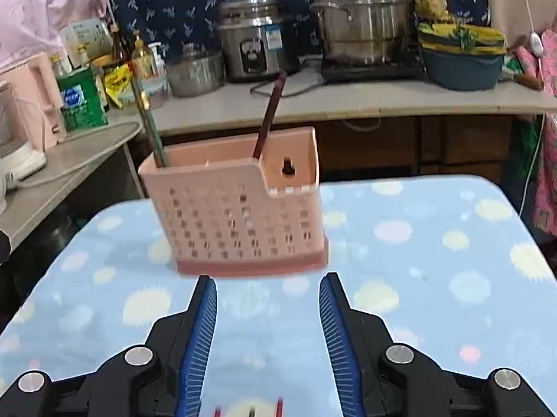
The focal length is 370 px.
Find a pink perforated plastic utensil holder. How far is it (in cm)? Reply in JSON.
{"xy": [241, 213], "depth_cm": 38.1}
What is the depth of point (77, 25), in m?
1.134
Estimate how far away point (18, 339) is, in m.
0.368
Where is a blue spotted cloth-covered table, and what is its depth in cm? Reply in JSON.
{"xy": [442, 307], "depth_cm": 32.3}
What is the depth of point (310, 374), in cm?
29.4
